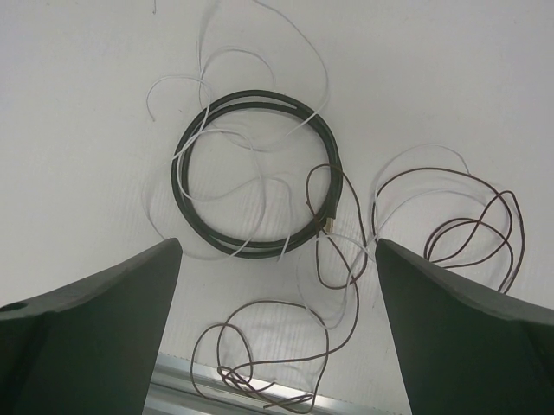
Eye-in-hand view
what depth is the spot at (482, 272) at
(in millimetres) Tell me briefly.
Its depth is about 295 millimeters.
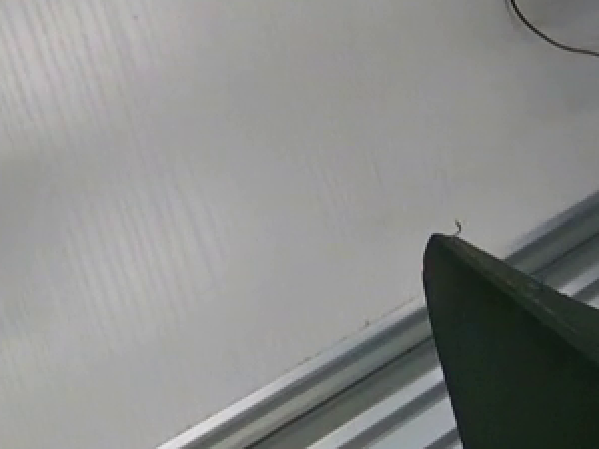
what depth is the spot at (285, 369) at
(in millimetres) Tell me briefly.
Its depth is about 372 millimeters.
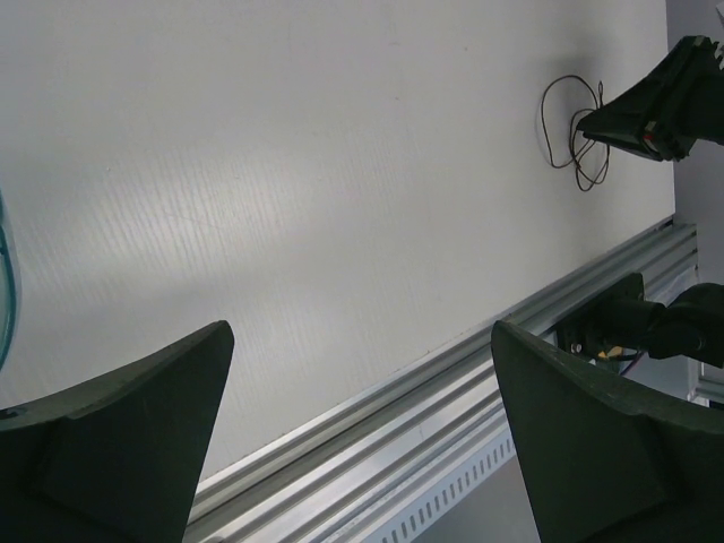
what depth is the spot at (611, 164) at
(in millimetres) Tell me briefly.
Its depth is about 559 millimeters.
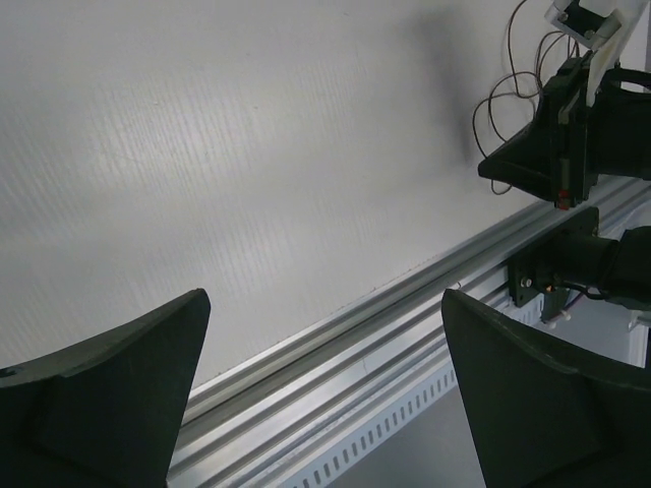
what depth is the spot at (471, 271) at
(in millimetres) Tell me briefly.
Its depth is about 425 millimeters.
